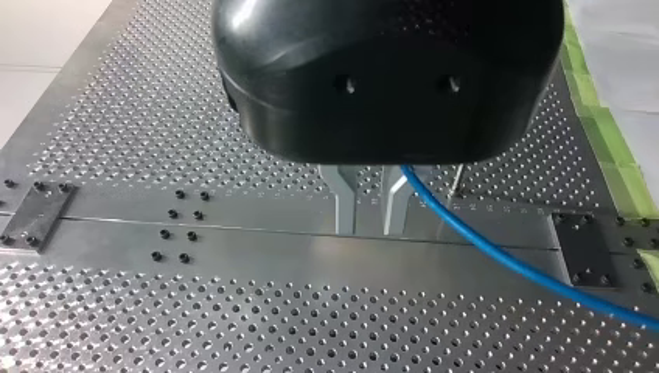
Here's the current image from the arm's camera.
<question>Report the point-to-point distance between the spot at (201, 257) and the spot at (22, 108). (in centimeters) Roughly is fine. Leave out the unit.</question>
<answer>41</answer>
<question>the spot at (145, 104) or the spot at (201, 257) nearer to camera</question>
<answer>spot at (201, 257)</answer>
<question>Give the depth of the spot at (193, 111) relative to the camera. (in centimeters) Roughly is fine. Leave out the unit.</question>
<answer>68</answer>
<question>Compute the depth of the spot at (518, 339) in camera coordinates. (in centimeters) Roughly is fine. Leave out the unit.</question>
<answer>47</answer>
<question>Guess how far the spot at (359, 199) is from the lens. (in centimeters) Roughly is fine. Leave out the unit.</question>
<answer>58</answer>
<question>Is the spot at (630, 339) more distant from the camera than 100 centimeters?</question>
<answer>No</answer>
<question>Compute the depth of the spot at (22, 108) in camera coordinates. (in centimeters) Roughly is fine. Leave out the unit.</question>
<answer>69</answer>
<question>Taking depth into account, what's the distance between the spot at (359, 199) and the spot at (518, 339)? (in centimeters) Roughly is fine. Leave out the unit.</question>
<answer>23</answer>
